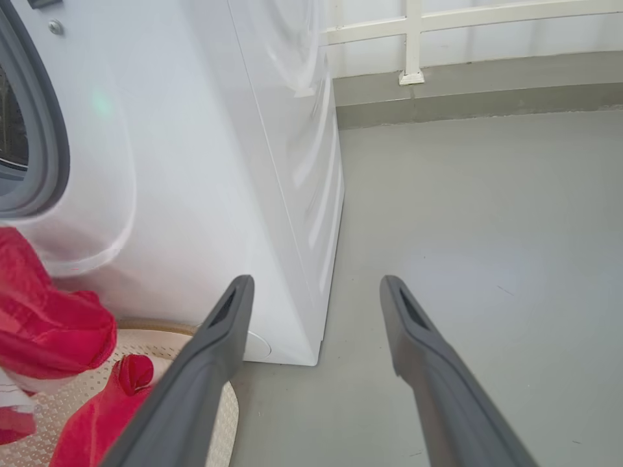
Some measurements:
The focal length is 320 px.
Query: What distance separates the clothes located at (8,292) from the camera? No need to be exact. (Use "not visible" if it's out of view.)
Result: 25 cm.
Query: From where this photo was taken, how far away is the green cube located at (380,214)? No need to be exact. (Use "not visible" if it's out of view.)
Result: not visible
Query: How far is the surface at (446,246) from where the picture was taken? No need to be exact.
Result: 63 cm.
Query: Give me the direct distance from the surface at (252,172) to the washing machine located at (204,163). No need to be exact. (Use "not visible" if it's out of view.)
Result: 4 cm.
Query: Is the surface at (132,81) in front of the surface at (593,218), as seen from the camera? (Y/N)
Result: Y.
